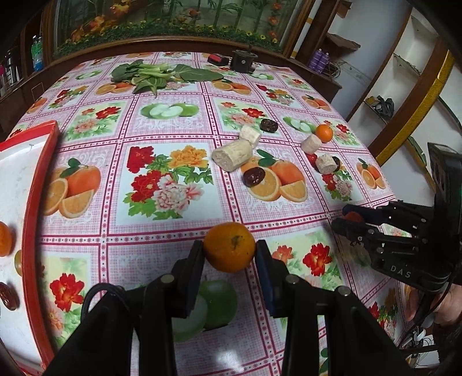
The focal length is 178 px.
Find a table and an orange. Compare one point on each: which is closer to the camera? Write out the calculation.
Table: at (173, 214), depth ≈ 15.0 cm
Orange: at (230, 247), depth ≈ 10.4 cm
Comparison: 10.4 < 15.0
Closer: orange
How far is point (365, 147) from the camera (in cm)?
32.7
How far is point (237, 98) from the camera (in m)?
0.295
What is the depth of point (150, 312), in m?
0.054
